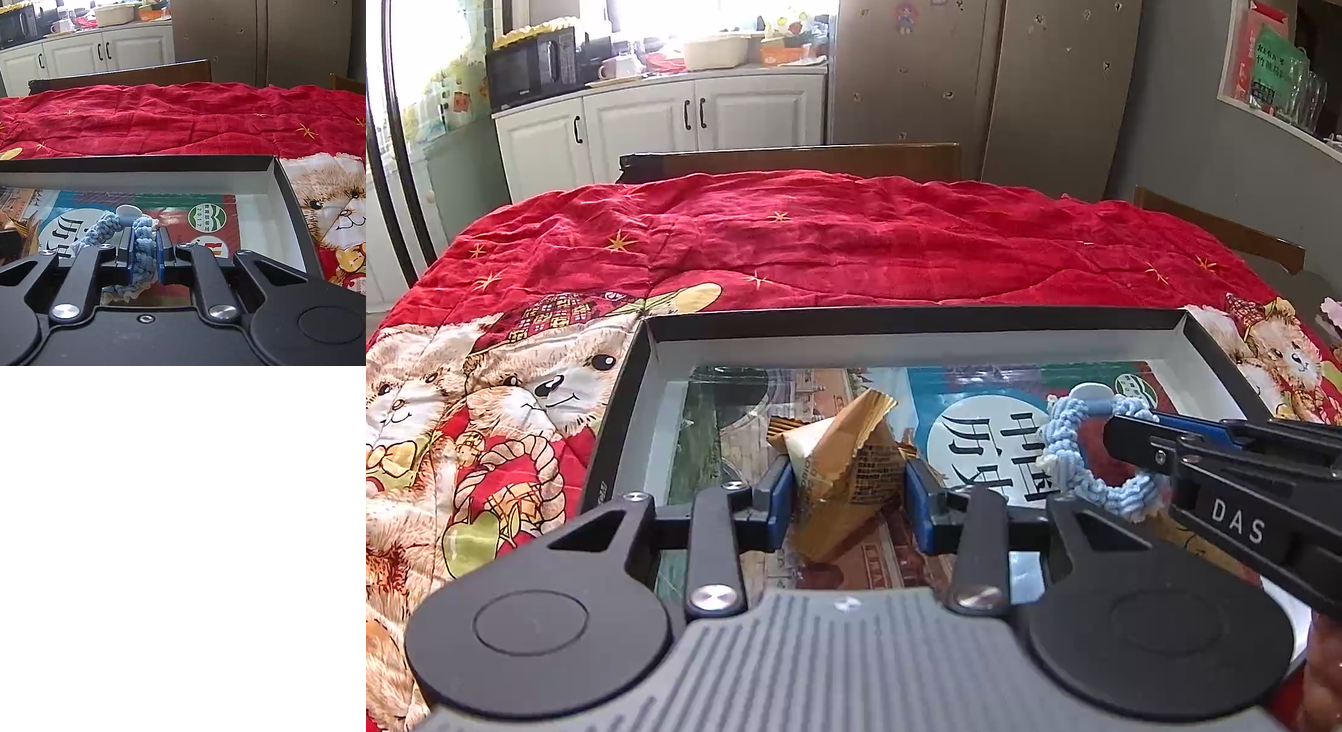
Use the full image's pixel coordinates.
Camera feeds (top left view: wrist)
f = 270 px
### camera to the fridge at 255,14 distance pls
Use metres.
1.011m

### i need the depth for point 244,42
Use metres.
1.099m

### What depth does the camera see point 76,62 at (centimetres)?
152.7cm

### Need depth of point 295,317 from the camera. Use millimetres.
54mm

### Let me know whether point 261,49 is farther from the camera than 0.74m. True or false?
true

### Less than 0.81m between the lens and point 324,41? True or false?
false

